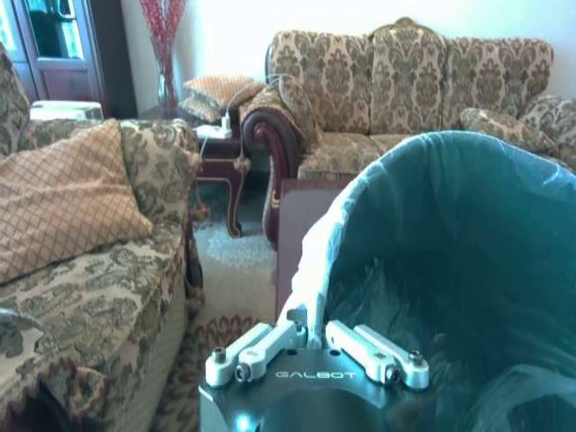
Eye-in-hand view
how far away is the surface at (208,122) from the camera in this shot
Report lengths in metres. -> 2.00m.
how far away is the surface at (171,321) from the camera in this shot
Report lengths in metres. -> 1.09m.
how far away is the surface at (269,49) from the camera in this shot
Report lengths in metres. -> 2.13m.
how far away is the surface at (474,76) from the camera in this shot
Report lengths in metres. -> 2.06m.
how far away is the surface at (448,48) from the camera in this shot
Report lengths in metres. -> 2.08m.
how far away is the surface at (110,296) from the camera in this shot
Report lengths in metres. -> 0.77m.
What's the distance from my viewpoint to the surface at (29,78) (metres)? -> 2.01m.
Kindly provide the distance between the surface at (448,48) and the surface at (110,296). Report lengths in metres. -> 2.34m.
